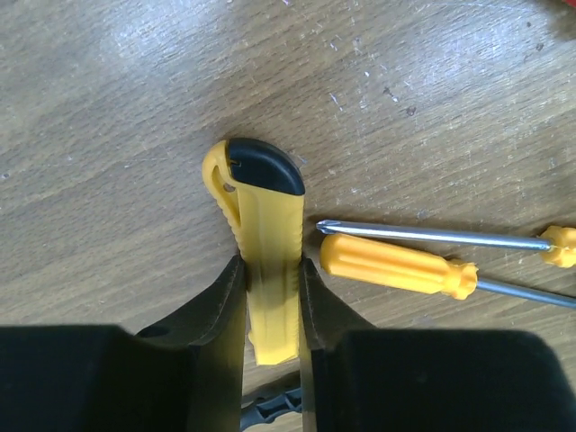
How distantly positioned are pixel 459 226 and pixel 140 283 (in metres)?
0.138

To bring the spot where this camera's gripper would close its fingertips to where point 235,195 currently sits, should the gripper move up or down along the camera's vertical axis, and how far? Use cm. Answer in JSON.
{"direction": "up", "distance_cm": 2.7}

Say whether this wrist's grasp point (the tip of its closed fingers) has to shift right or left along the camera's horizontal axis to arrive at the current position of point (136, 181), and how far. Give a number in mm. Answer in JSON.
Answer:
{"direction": "left", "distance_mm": 49}

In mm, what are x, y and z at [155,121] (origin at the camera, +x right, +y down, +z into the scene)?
(-44, -32, 114)

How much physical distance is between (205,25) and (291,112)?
0.115 ft

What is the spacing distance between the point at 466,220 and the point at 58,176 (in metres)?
0.156

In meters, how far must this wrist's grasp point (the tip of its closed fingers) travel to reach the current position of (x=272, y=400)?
0.095

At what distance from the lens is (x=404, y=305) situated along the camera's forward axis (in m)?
0.170

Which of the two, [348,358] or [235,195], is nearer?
[348,358]

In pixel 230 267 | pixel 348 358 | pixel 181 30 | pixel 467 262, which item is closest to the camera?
pixel 348 358

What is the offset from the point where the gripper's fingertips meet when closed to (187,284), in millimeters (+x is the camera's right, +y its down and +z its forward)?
(-39, 10, 7)

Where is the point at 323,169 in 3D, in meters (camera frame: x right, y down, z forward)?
(0.012, -0.018, 0.127)

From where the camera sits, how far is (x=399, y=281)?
0.448 feet

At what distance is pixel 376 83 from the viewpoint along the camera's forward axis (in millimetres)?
110

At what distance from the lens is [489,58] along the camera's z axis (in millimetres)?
107

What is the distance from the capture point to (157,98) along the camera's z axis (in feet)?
0.362

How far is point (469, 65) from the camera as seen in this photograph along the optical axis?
10.8cm

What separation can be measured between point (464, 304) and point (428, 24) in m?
0.129

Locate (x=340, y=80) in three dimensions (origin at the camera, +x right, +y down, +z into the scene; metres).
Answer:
(0.016, -0.043, 0.109)

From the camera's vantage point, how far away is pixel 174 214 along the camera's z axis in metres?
0.135

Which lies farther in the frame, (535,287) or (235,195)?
(535,287)

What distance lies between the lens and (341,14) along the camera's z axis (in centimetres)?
9.9

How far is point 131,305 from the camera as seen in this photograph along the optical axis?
0.163 metres

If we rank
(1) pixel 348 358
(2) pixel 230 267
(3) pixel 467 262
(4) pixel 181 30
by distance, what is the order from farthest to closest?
1. (3) pixel 467 262
2. (2) pixel 230 267
3. (4) pixel 181 30
4. (1) pixel 348 358

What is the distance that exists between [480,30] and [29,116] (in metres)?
0.142

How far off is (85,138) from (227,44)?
0.057 metres

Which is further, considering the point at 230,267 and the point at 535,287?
the point at 535,287
